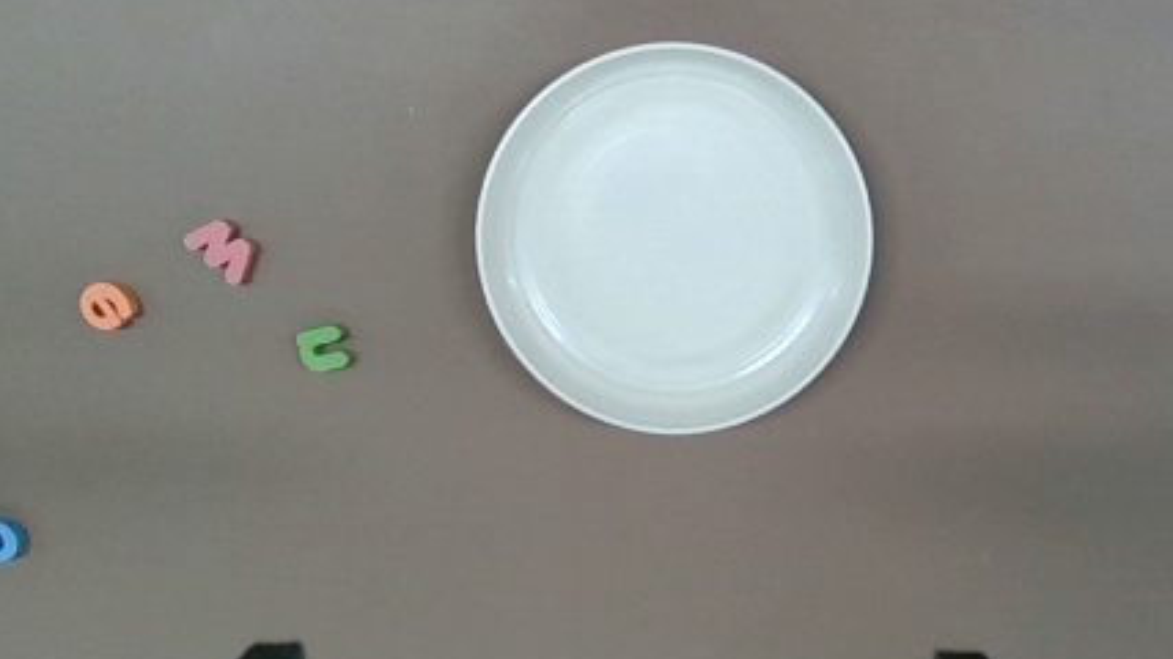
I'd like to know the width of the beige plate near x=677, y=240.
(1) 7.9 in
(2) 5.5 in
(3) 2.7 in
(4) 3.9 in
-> 1
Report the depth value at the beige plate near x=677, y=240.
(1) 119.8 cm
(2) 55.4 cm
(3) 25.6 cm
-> 2
